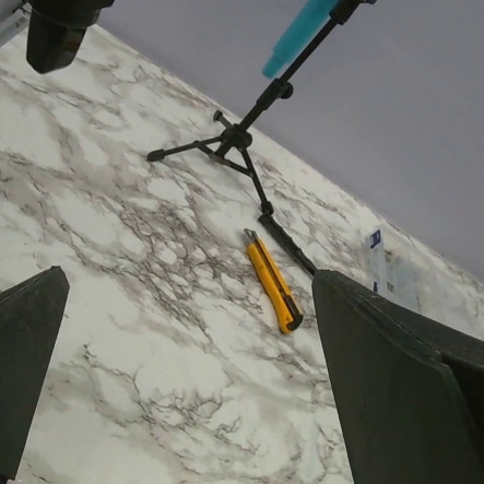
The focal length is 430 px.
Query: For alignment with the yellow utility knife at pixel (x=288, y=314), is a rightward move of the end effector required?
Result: yes
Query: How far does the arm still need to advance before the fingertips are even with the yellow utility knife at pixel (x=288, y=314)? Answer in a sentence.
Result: Along the gripper's pointing direction, the yellow utility knife at pixel (x=288, y=314) lies ahead of the fingertips by 0.172 metres.
